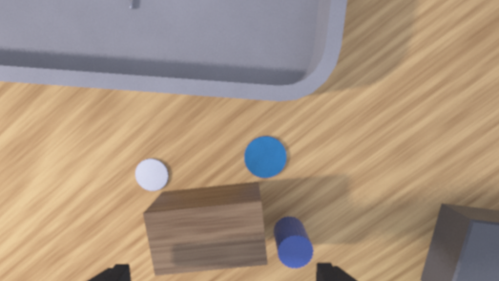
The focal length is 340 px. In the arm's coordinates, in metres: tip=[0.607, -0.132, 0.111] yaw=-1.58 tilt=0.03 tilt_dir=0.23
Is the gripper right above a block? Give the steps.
Block: pixel (206, 228)
Spot straight below the gripper: (225, 256)
Offset right in the image ~ -0.009 m
Offset up in the image ~ 0.015 m
Image right, in the arm's axes = (cos(yaw), sin(yaw)) = (cos(-1.58), sin(-1.58)) = (-0.009, -1.000)
Image up, in the arm's axes = (-sin(yaw), cos(yaw)) = (1.000, -0.009)
Move = offset right * image right + offset up * image up = -0.009 * (-0.009, -1.000) + 0.015 * (1.000, -0.009) = (0.015, 0.009) m
Target = tip + move = (0.607, -0.132) + (0.015, 0.009) = (0.622, -0.123) m
Distance to move = sqrt(0.015**2 + 0.009**2) = 0.017 m
Lined up (within 0.02 m)? 0.017 < 0.02, so yes
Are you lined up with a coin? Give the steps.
Coin: pixel (265, 157)
Spot straight below the gripper: (225, 256)
Offset right in the image ~ 0.022 m
Offset up in the image ~ 0.043 m
Image right, in the arm's axes = (cos(yaw), sin(yaw)) = (cos(-1.58), sin(-1.58)) = (-0.009, -1.000)
Image up, in the arm's axes = (-sin(yaw), cos(yaw)) = (1.000, -0.009)
Move = offset right * image right + offset up * image up = 0.022 * (-0.009, -1.000) + 0.043 * (1.000, -0.009) = (0.043, -0.022) m
Target = tip + move = (0.607, -0.132) + (0.043, -0.022) = (0.650, -0.154) m
Distance to move = sqrt(0.043**2 + (-0.022)**2) = 0.048 m
Lined up (within 0.02 m)? 0.048 >= 0.02, so no
